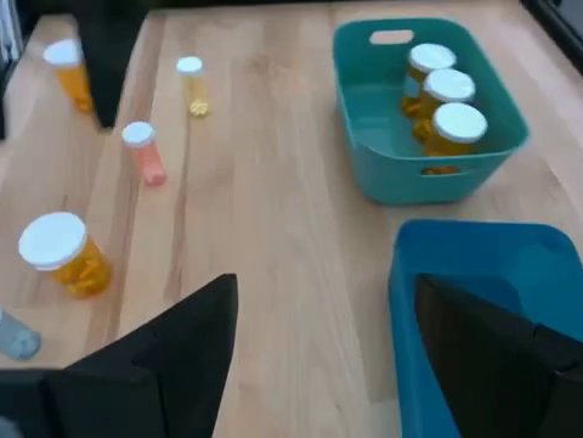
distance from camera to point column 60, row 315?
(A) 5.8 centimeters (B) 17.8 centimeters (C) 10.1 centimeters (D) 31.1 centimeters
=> D
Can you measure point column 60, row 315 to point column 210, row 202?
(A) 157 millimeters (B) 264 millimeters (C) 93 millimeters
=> A
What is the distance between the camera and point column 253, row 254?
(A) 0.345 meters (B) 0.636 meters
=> A
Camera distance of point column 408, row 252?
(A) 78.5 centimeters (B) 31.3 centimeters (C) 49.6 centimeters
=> B
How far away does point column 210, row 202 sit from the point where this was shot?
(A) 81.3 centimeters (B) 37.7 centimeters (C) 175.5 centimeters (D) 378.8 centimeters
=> B
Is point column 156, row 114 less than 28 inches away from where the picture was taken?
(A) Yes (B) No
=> A
